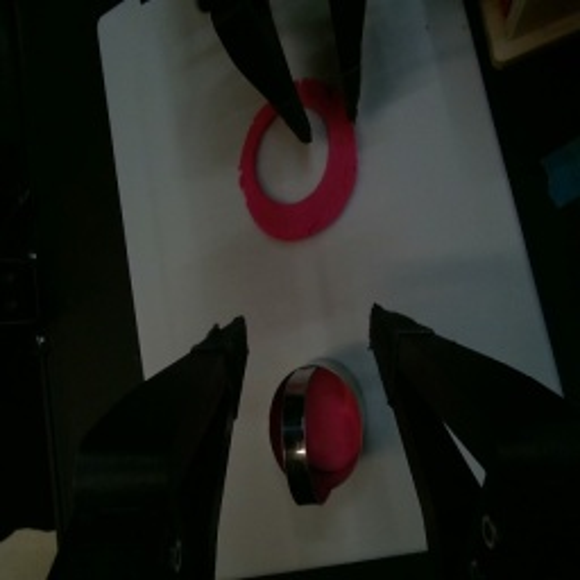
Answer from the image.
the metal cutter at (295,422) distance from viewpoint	16 cm
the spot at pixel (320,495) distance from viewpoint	17 cm
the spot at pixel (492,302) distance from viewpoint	19 cm
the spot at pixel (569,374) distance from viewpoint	18 cm
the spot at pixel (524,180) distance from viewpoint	19 cm
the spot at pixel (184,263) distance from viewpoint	26 cm
